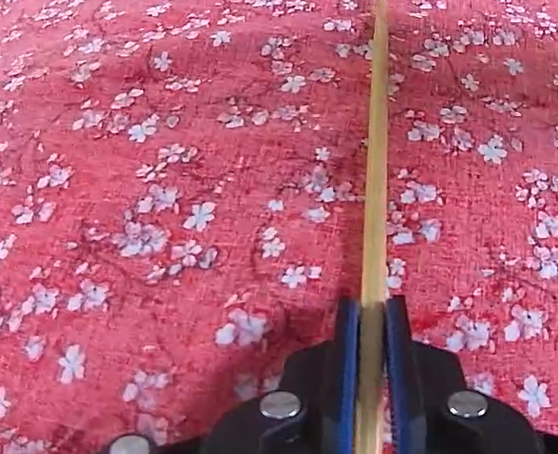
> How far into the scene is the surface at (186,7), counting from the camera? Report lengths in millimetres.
Around 229 mm
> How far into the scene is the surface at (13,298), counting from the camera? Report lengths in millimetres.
Around 140 mm
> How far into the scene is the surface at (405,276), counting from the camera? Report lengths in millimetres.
Around 138 mm
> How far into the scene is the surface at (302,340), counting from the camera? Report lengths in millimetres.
Around 128 mm
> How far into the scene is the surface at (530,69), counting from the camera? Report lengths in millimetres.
Around 192 mm
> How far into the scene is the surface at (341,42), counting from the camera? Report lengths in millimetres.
Around 205 mm
